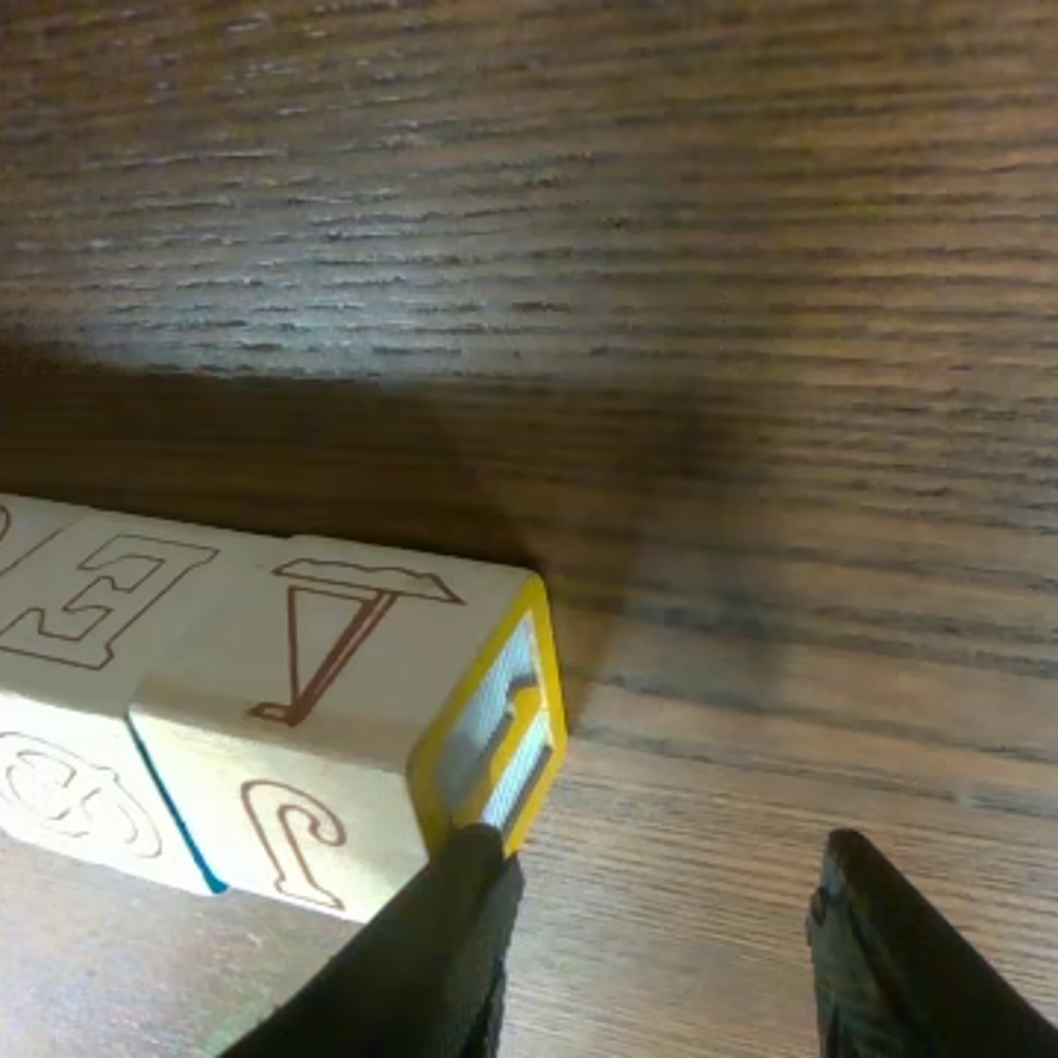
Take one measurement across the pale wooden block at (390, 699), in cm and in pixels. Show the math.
Real size ~ 4.2 cm
Edge pixels: (177, 804), (547, 623)
Apparent size = sqrt((547 - 177)**2 + (804 - 623)**2) = 412 px
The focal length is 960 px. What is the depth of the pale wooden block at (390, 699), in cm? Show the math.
Distance = focal length * real size / apparent size = 960 * 4.2 / 412 = 9.8 cm
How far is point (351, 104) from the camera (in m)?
0.082
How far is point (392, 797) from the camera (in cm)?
8.8
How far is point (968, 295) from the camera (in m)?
0.075
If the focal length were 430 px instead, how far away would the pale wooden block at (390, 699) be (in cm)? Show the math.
Distance = focal length * real size / apparent size = 430 * 4.2 / 412 = 4.4 cm
